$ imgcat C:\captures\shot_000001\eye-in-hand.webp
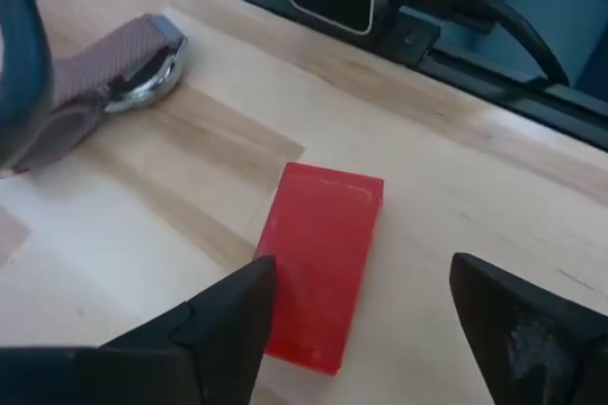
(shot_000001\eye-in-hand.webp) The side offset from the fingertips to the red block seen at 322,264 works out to 0.5 in left.
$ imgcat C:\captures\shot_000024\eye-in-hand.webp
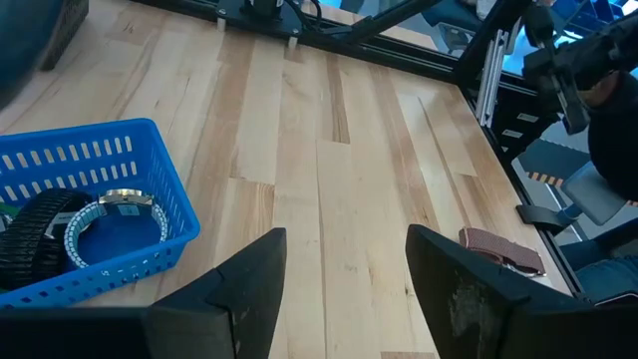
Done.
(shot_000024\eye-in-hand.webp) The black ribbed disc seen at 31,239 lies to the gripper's left.
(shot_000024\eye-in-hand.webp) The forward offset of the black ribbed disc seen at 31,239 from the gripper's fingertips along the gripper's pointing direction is 2.6 in.
